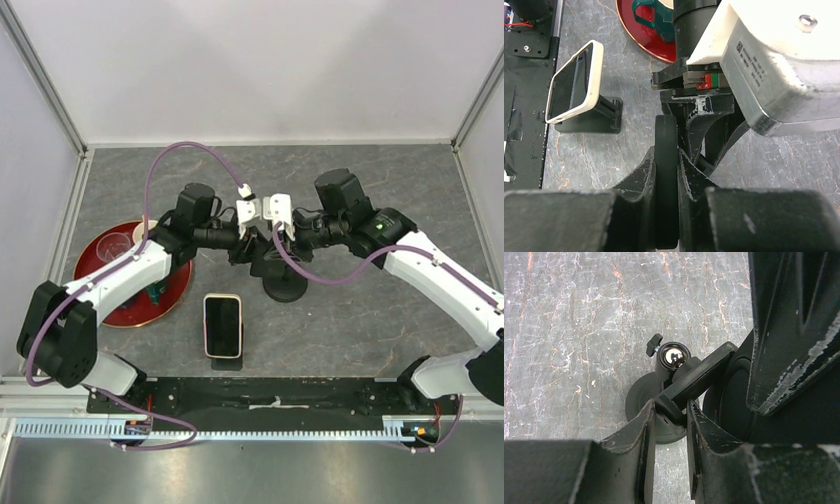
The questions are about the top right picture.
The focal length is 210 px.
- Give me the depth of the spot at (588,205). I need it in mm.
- The camera is 33 mm from the spot at (588,205).
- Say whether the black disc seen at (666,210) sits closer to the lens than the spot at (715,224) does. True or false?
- false
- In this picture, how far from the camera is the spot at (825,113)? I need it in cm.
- Roughly 6.2 cm from the viewpoint.
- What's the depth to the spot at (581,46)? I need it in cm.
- 40.7 cm.
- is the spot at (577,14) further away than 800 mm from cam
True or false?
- false
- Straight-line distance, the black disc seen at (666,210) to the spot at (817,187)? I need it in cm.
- About 44.3 cm.
